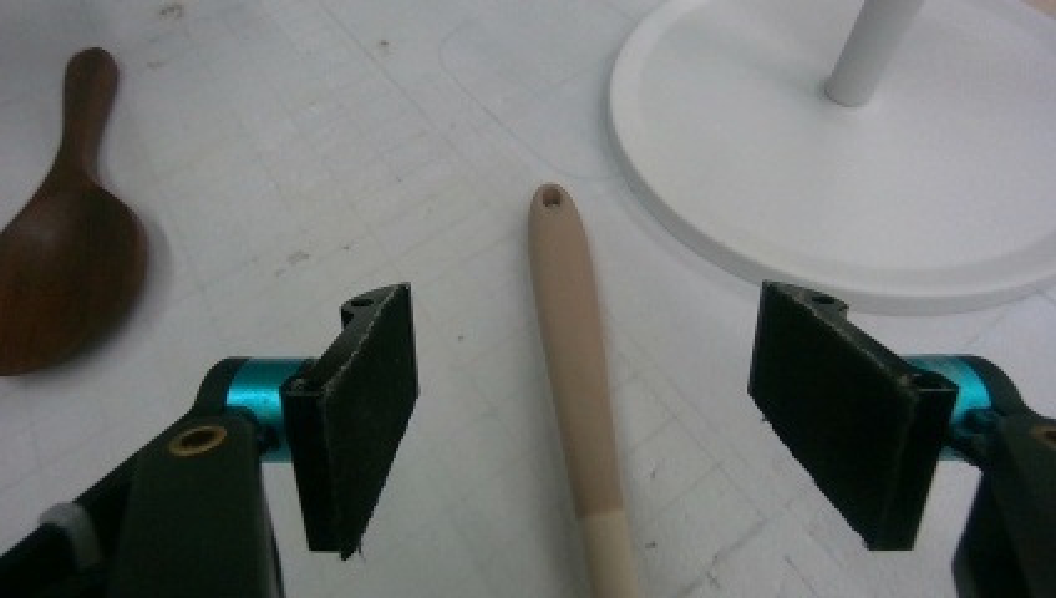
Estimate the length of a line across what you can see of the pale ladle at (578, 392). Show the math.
Actual size ≈ 1.7 cm
Endpoints: (554, 396), (608, 388)
Size in pixels = sqrt((608 - 554)^2 + (396 - 388)^2) = 55 px
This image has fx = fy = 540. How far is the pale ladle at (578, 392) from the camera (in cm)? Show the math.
Distance = focal length * actual size / size in pixels = 540 * 1.7 / 55 = 16.7 cm
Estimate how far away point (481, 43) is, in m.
0.294
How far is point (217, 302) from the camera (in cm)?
22.1
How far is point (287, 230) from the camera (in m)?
0.237
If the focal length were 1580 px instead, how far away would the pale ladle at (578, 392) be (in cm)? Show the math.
Distance = focal length * actual size / size in pixels = 1580 * 1.7 / 55 = 48.8 cm
